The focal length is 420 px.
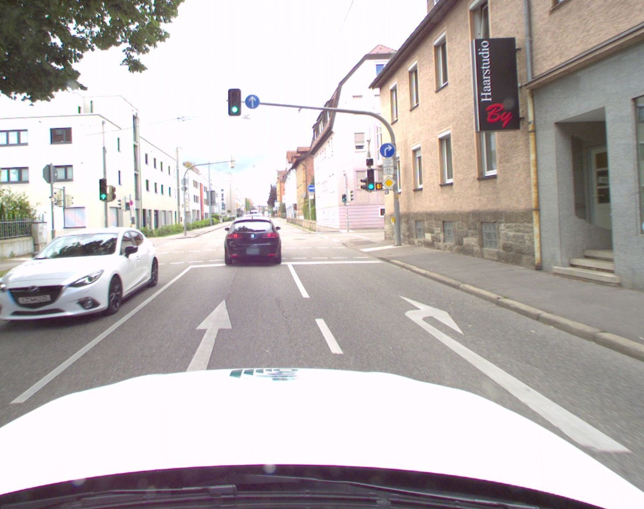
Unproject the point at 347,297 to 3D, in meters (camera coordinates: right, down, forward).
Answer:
(0.39, 0.73, 7.85)

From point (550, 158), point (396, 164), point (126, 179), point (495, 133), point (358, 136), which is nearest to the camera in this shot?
point (550, 158)

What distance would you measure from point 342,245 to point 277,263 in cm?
730

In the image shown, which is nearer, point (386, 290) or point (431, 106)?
point (386, 290)

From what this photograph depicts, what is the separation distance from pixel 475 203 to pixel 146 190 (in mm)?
38021

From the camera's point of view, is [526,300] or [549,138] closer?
[526,300]

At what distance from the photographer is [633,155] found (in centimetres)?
721

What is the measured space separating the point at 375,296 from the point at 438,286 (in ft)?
5.60

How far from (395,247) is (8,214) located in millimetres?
16096

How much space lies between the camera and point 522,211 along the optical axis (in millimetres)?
10034

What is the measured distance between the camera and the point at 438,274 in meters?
9.71

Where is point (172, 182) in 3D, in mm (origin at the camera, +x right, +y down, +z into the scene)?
(-20806, -9773, 54889)

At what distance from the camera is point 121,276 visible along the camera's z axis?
23.1 feet

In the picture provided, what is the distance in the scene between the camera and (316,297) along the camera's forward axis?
304 inches

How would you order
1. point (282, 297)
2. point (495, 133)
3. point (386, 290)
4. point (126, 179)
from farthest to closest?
point (126, 179)
point (495, 133)
point (386, 290)
point (282, 297)

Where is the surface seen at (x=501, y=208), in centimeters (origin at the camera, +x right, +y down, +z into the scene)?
(421, -114, 1090)

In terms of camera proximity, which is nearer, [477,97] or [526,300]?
[526,300]

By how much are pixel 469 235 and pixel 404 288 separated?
15.3 ft

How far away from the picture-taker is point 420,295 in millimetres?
8045

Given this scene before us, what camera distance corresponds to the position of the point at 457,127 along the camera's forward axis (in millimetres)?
12636

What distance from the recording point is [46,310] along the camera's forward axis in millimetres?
6150

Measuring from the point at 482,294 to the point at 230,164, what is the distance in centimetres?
2713

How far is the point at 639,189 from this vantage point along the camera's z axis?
7.22 meters
